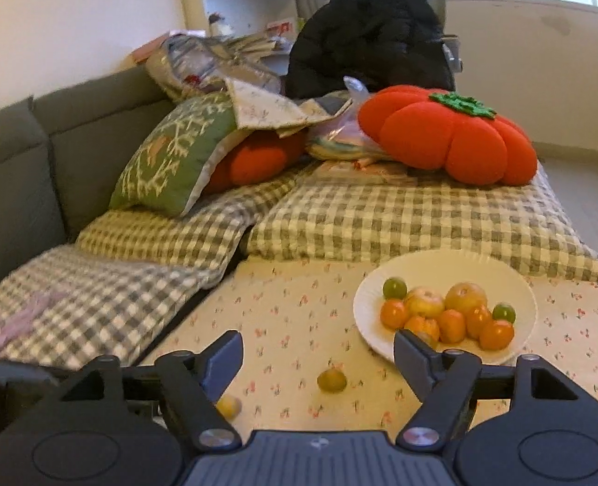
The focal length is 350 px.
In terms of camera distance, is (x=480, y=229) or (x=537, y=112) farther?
(x=537, y=112)

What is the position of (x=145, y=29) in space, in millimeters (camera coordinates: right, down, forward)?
(-684, -939, 1202)

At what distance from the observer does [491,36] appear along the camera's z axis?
1.678 meters

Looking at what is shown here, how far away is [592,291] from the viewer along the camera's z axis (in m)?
0.349

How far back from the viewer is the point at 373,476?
4.5cm

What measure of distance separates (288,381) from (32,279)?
60.9 centimetres

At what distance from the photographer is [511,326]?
283mm

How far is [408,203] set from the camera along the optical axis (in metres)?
0.537

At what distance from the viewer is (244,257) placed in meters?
0.618

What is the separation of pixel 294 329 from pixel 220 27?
60.32 inches

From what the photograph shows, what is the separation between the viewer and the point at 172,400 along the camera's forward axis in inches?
2.71

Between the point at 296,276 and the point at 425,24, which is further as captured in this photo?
the point at 425,24

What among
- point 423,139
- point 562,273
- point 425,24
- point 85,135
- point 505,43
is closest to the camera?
point 562,273

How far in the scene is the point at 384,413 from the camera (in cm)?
30.0

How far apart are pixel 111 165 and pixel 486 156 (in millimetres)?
925

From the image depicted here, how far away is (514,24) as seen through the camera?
155.6cm

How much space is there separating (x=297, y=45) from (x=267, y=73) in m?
0.226

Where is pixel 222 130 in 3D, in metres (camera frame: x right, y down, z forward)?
(-0.157, -0.229, 0.668)

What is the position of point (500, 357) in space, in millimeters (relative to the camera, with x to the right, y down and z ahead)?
(190, 108, 276)

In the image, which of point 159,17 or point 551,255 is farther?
point 159,17

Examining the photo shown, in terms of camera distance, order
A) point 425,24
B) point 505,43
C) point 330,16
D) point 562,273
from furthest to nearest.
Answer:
point 505,43 → point 330,16 → point 425,24 → point 562,273

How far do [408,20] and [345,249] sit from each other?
1.078 m
